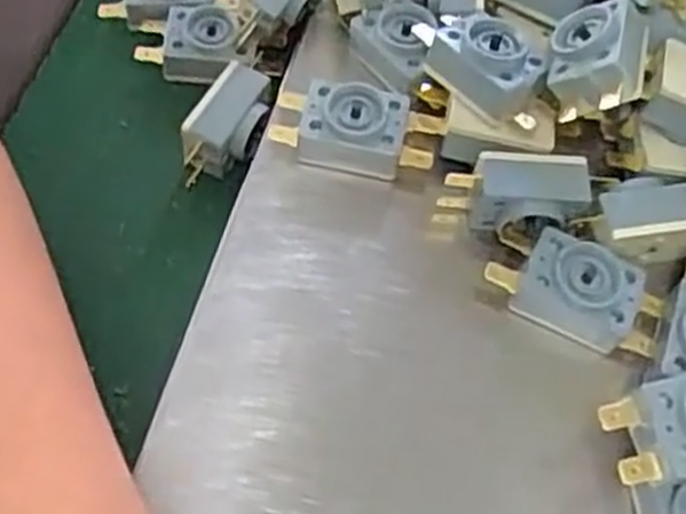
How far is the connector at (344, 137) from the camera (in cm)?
32.0
